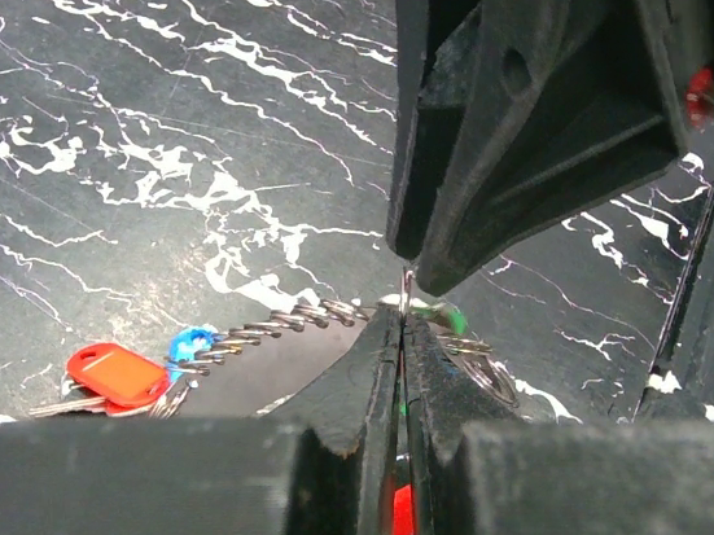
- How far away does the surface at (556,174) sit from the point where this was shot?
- 125 mm or so.
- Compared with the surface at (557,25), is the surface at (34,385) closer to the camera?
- No.
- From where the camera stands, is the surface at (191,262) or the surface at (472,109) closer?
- Pretty sure it's the surface at (472,109).
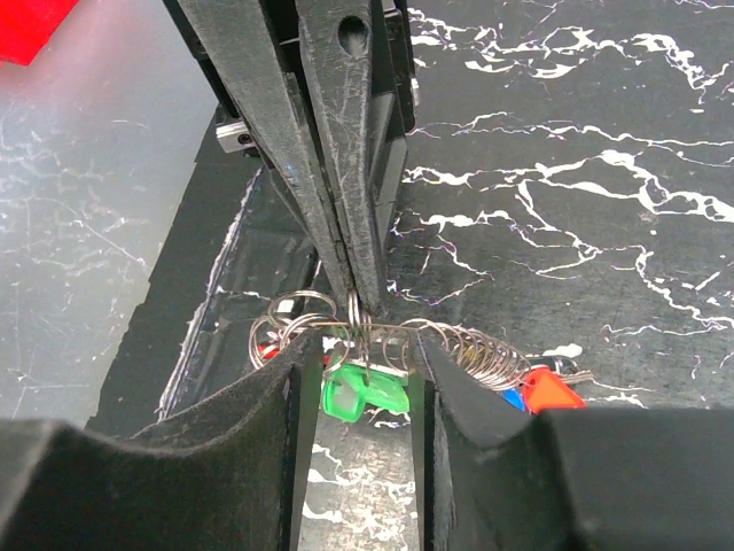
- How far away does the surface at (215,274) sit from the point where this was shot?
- 361 mm or so.
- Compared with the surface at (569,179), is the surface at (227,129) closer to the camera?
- Yes.
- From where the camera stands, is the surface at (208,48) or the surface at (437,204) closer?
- Pretty sure it's the surface at (208,48).
